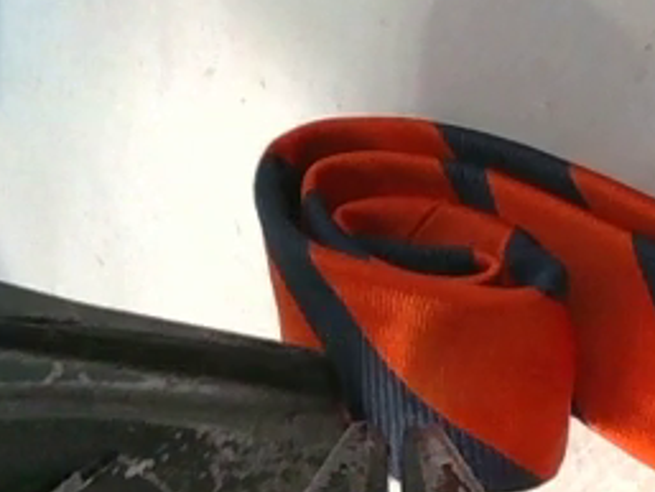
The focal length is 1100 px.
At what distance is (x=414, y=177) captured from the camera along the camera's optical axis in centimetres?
18.1

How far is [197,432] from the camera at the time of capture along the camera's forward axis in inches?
5.88

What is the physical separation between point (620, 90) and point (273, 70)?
0.271ft

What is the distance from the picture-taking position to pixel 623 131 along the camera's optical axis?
163 millimetres

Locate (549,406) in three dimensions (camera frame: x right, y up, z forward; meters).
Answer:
(0.032, -0.023, 0.157)

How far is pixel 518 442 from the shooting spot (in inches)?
6.09

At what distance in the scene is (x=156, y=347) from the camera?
0.504 feet

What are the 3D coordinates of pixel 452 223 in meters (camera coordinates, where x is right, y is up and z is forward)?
(0.020, 0.003, 0.174)

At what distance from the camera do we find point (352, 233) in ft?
0.56

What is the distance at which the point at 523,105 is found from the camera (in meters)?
0.18

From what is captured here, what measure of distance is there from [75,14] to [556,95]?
0.15m

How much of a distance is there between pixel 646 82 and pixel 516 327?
0.04m

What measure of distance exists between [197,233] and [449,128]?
0.308 feet

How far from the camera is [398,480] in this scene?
123mm

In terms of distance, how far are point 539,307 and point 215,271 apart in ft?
0.40

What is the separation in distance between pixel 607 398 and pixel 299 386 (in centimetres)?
4.6

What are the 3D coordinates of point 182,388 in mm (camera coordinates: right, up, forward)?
(-19, -19, 147)

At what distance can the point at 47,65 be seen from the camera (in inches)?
11.63
